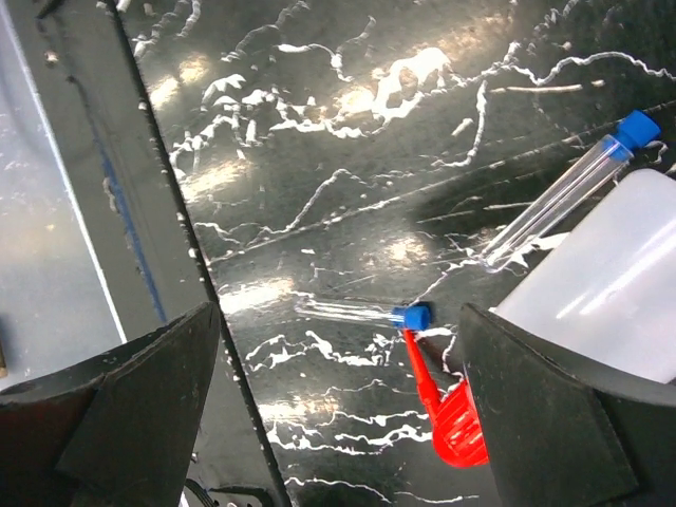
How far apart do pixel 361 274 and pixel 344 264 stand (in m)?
0.01

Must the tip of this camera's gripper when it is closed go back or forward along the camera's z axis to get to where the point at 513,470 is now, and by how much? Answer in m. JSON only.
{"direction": "back", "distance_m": 0.048}

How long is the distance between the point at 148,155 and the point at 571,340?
0.30 meters

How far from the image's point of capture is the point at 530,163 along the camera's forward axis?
0.19 meters

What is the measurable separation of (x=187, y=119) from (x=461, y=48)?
0.18 meters

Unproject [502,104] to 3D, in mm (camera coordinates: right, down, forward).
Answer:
(73, -70, 187)

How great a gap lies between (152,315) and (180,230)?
0.280ft

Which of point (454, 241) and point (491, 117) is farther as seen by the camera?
point (454, 241)

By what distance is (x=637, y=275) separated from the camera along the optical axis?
0.13m

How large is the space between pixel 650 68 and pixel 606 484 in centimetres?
16.3

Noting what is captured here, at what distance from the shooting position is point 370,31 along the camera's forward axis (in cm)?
20.9

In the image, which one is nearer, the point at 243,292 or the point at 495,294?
the point at 495,294

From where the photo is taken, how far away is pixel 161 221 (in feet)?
1.03

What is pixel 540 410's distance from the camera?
88mm

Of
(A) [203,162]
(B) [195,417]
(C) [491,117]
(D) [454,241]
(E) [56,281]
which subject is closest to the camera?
(B) [195,417]

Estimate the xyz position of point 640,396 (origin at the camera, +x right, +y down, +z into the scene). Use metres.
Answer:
(0.048, 0.022, 0.066)

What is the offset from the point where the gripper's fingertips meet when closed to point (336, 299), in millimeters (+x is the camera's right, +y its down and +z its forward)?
(-2, 6, 104)

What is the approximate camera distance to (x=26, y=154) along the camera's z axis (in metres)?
0.39

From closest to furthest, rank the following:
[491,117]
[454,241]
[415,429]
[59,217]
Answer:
[491,117]
[454,241]
[415,429]
[59,217]

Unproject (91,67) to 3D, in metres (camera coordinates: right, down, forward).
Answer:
(-0.194, -0.148, 0.316)

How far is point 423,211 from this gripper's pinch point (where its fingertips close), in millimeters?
90

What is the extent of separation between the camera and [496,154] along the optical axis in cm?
19.2

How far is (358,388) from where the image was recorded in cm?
25.9

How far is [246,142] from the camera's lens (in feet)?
0.86

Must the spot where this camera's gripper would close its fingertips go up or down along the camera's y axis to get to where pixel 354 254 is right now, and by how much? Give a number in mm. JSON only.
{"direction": "up", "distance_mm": 22}

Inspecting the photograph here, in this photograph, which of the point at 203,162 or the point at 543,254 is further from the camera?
the point at 203,162

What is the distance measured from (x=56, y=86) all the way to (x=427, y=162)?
326mm
